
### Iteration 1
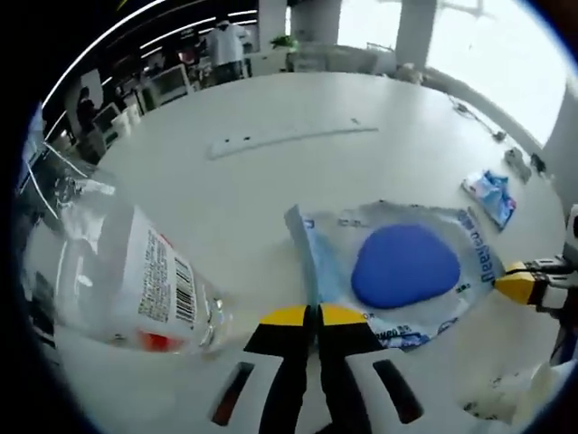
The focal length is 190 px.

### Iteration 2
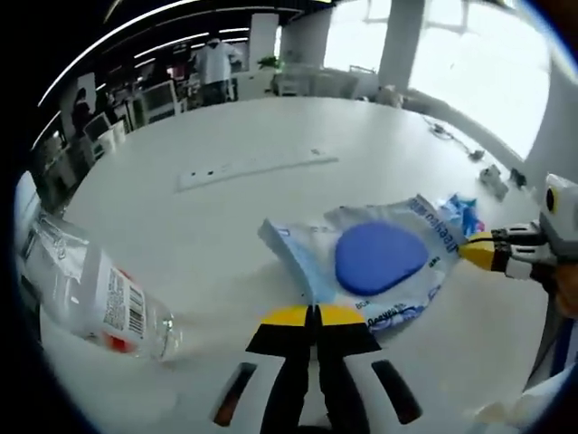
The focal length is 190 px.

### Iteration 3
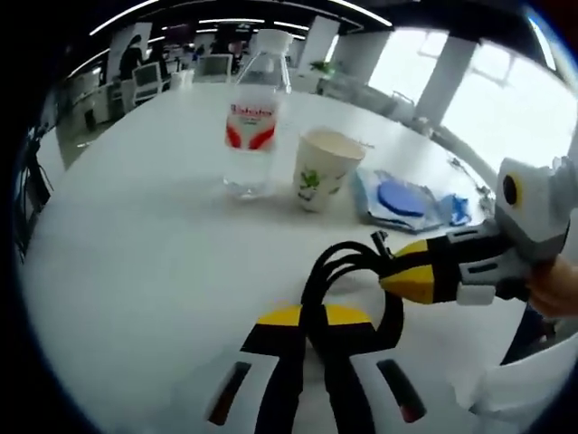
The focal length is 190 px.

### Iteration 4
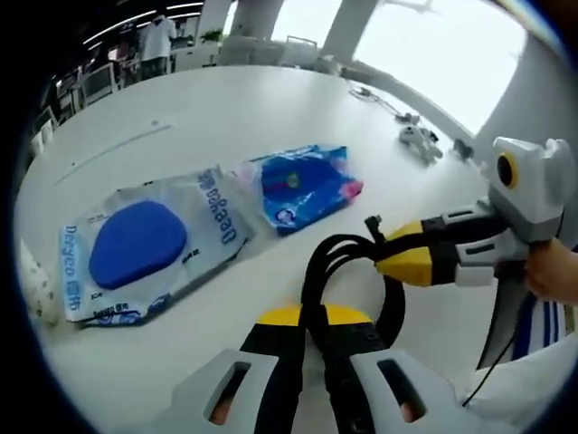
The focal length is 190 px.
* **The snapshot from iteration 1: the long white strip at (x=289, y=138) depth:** 28 cm
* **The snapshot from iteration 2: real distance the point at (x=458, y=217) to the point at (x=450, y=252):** 8 cm
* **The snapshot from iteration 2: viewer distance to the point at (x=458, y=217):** 19 cm
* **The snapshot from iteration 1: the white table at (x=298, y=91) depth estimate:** 45 cm
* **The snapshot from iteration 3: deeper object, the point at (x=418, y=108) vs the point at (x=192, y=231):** the point at (x=418, y=108)
